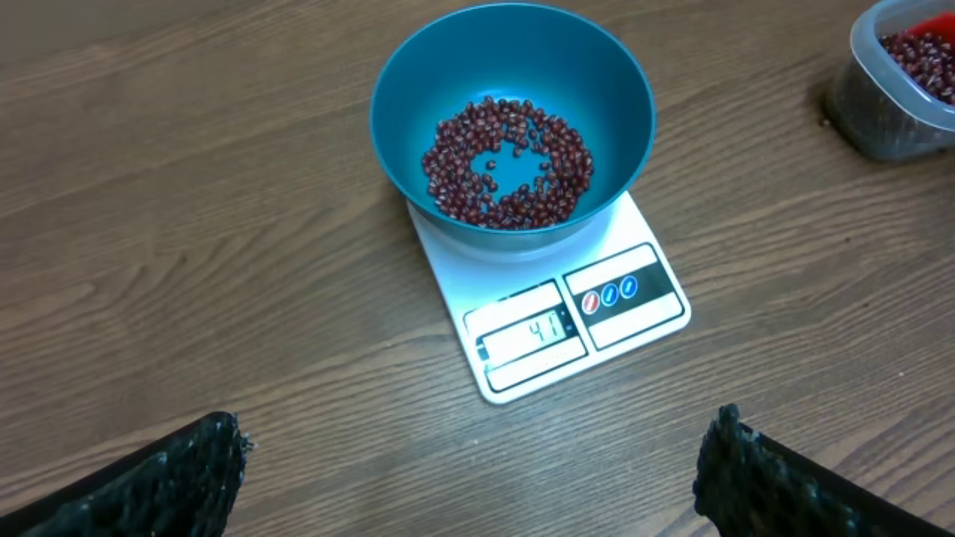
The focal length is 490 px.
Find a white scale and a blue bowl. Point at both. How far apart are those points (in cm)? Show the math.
White scale: pixel (555, 306), depth: about 32.4 cm
Blue bowl: pixel (505, 51), depth: about 33.9 cm
Difference across the image: about 18.0 cm
Depth difference = 33.9 - 32.4 = 1.5 cm
Straight-line distance = sqrt(difference across the image^2 + depth difference^2) = sqrt(18.0^2 + 1.5^2) = 18.1 cm
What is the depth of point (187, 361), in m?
0.335
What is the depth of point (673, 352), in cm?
33.0
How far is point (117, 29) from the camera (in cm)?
46.1
